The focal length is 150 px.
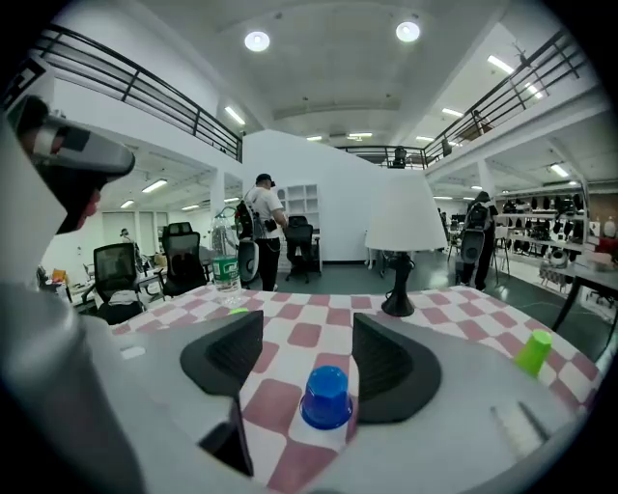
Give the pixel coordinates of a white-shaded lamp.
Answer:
(401, 227)

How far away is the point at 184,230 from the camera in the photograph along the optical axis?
4.935ft

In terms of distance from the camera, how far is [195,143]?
1824 mm

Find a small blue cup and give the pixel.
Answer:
(327,397)

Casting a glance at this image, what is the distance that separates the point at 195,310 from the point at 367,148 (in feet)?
17.464

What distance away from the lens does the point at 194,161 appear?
6.435 feet

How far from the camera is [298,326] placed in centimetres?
33.1

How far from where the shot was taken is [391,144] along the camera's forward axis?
542.2cm

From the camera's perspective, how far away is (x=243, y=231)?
138.2 centimetres

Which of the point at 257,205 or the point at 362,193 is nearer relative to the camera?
the point at 257,205

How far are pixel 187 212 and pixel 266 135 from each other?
4864mm

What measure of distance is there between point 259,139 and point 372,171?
271.0 centimetres

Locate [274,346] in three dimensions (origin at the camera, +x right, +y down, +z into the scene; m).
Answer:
(-0.066, 0.218, 0.264)

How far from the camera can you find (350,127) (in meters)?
5.376

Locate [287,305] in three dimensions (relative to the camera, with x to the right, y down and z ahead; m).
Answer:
(-0.059, 0.197, 0.435)

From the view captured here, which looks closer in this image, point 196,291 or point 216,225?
point 216,225

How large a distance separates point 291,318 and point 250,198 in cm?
132.5

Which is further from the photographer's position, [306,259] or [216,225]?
[306,259]

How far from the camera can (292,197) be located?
2.984 metres
